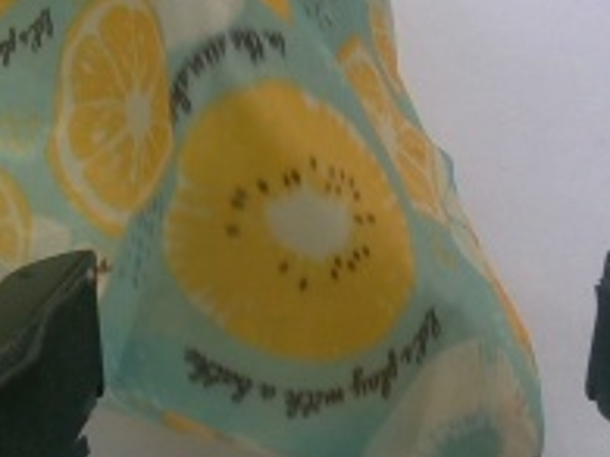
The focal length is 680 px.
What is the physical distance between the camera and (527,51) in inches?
9.94

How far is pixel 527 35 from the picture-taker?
257 millimetres

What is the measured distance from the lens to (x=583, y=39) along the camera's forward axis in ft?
0.838

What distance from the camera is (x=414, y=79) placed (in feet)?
0.813

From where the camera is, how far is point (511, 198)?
21.9 cm

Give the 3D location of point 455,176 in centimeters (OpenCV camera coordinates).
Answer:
(4.9, -1.7, 22.4)

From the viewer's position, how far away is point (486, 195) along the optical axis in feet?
0.721

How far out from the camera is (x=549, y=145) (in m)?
0.230

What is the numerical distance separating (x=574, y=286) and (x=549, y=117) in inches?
2.54

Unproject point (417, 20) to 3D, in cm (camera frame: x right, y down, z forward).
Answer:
(4.3, -7.9, 26.4)

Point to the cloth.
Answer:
(283, 236)

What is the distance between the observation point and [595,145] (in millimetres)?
229
